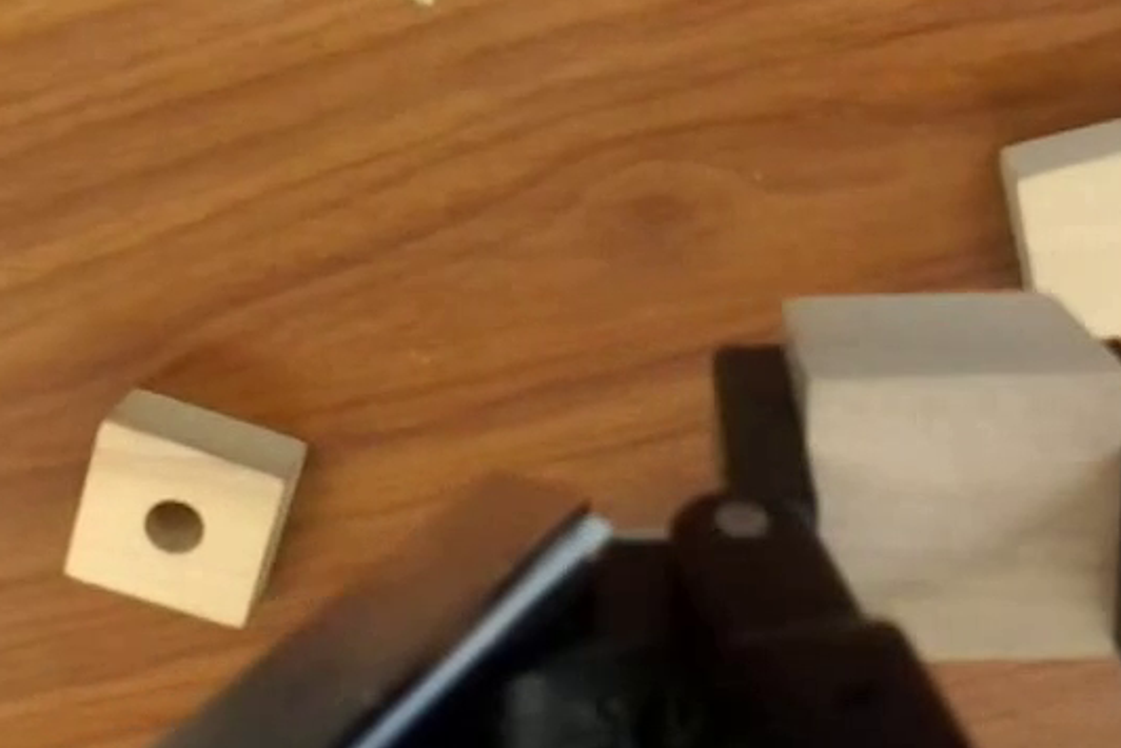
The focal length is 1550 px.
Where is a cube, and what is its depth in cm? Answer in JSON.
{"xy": [968, 510], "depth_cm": 14.9}
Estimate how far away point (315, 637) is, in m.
0.109
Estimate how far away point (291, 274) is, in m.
0.245
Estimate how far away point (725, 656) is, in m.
0.106
